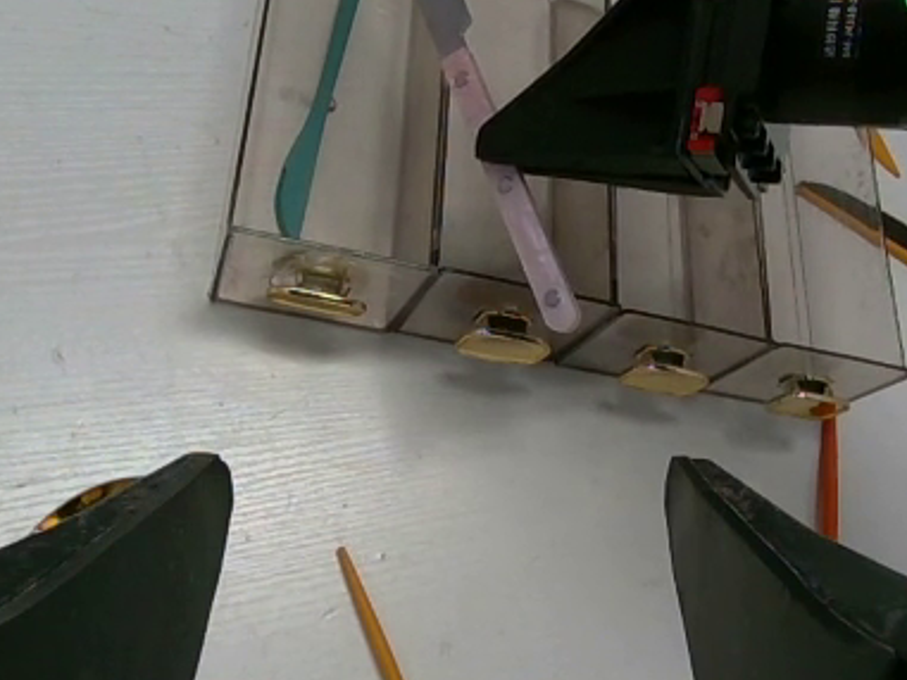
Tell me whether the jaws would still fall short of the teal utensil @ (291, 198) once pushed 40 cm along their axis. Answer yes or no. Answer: no
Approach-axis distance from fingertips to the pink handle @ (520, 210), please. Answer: 17.5 cm
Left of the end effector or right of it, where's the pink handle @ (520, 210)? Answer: right
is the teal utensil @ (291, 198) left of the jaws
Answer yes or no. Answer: yes
